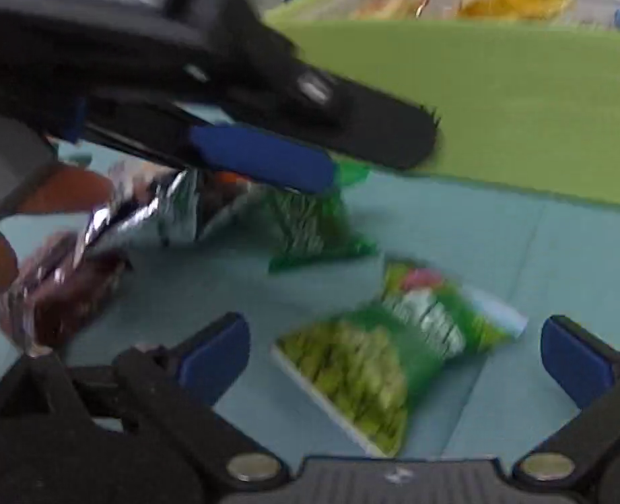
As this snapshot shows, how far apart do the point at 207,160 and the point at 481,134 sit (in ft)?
0.491

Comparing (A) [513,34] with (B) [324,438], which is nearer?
(B) [324,438]

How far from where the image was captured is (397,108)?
105 mm

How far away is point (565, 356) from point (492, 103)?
0.163m

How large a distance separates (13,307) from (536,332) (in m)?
0.242

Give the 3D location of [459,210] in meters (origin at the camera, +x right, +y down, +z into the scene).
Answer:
(0.078, -0.021, 0.255)

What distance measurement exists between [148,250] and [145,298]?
0.133 feet

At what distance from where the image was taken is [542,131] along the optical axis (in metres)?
0.228

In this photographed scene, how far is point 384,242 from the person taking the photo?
24.9 cm

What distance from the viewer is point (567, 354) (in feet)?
0.355

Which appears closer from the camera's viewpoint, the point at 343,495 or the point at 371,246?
the point at 343,495

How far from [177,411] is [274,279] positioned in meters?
0.175

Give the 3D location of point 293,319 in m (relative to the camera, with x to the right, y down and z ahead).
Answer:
(-0.008, 0.030, 0.226)

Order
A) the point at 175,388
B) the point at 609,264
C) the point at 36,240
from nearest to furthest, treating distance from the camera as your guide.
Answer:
the point at 175,388 < the point at 609,264 < the point at 36,240

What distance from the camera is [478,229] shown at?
0.240 meters

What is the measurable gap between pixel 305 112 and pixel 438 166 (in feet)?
0.643

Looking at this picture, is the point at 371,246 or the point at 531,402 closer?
the point at 531,402

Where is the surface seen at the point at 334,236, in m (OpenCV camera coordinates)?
(0.012, -0.007, 0.235)

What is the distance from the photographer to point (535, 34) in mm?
196

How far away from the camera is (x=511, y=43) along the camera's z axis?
206mm

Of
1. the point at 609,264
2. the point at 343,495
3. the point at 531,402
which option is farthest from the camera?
the point at 609,264

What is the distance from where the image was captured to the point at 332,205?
0.225 metres

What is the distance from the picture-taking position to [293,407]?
19.0cm
